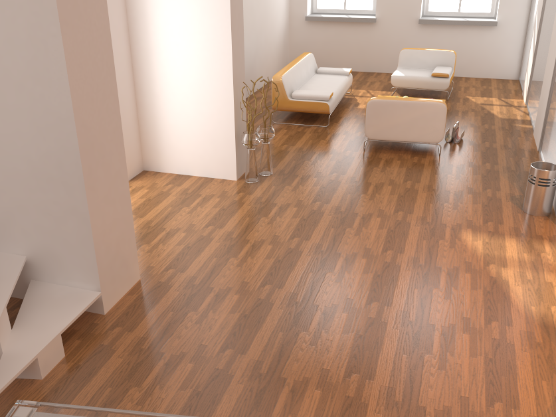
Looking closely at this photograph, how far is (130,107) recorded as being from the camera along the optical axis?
6200mm

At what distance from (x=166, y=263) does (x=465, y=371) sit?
2.40 metres

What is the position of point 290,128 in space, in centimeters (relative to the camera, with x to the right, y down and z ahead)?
(17, -109, 805)

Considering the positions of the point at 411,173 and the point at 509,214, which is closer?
the point at 509,214

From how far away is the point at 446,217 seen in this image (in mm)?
5474

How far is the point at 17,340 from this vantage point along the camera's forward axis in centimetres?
351

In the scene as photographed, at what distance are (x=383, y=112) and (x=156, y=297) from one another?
149 inches

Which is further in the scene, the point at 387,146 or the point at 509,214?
the point at 387,146

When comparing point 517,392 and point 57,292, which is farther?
point 57,292

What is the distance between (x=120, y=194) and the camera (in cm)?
409

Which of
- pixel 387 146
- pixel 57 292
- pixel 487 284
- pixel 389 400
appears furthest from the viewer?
pixel 387 146

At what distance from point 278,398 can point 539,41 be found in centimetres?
721

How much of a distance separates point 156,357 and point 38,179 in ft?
4.48

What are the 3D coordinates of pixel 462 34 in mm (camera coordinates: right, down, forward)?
(3295, -3123, 10626)

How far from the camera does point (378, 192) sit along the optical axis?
6.01 metres

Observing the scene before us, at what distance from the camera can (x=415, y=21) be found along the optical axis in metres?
10.8

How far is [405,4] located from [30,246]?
28.6 feet

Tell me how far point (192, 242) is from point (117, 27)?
7.76ft

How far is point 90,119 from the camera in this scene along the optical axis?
364cm

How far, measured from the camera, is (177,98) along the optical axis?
6.14m

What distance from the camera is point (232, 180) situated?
20.8 feet

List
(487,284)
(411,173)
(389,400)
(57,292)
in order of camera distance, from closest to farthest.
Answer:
(389,400) < (57,292) < (487,284) < (411,173)

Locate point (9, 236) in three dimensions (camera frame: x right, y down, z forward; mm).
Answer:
(-1854, 190, 4040)
